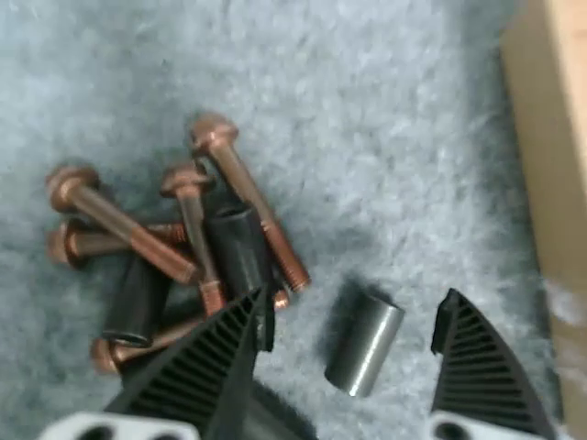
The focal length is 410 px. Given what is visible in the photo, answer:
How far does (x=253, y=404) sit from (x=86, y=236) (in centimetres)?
8.7

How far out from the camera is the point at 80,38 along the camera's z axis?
18.0cm

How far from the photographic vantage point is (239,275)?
14.2cm

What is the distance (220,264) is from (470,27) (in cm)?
13.7

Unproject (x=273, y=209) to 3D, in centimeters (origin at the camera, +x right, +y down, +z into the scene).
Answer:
(-1.2, -0.4, 16.5)

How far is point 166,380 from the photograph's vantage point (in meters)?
0.085

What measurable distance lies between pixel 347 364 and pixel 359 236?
1.88 inches

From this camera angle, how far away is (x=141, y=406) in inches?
3.12

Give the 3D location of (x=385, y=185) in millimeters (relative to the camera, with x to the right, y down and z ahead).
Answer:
(32, -14, 164)

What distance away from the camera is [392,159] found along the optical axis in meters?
0.165

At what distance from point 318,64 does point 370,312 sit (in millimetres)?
101

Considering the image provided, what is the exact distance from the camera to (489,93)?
0.541ft

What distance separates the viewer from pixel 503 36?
162 millimetres

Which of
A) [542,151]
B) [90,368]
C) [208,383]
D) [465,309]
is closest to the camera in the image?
[208,383]

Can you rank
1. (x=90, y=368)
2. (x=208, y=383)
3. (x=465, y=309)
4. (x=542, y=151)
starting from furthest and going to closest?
(x=90, y=368), (x=542, y=151), (x=465, y=309), (x=208, y=383)

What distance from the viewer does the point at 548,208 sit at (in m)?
0.143

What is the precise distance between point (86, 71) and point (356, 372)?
6.48 inches

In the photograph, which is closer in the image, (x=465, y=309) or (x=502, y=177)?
(x=465, y=309)

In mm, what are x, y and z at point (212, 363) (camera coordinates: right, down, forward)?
(-20, 32, 93)

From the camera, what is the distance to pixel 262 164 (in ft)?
0.551

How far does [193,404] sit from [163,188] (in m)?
0.086

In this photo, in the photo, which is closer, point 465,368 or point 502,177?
point 465,368
